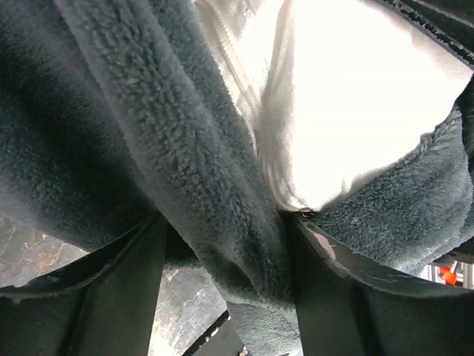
The left/right gap between the gripper fingers and the white pillow at <354, 96> measures 6 centimetres right.
The white pillow at <354, 96> sits 14 centimetres from the camera.
